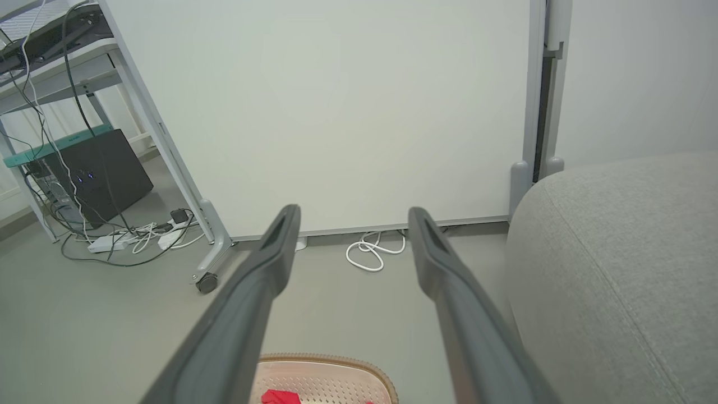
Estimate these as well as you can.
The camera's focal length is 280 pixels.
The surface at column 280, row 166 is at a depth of 82 centimetres.
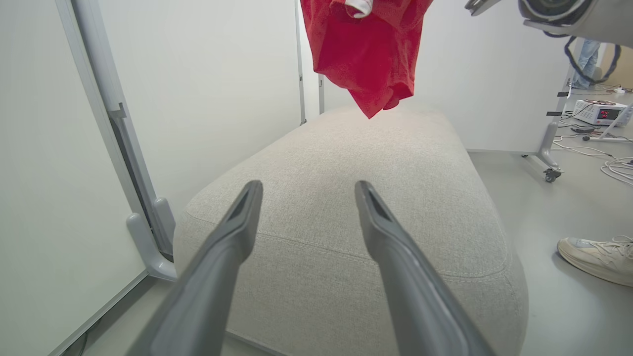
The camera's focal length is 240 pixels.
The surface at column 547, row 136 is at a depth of 116 centimetres.
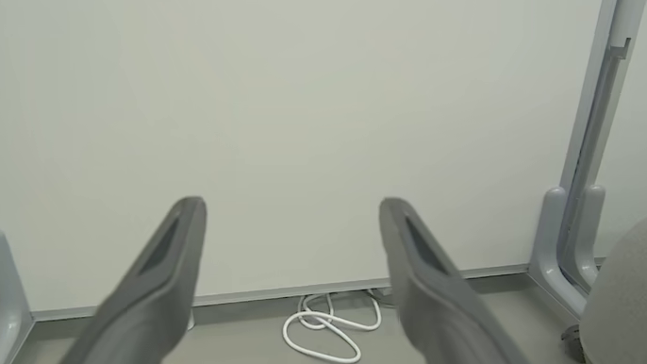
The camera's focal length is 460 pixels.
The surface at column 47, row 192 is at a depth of 70 centimetres.
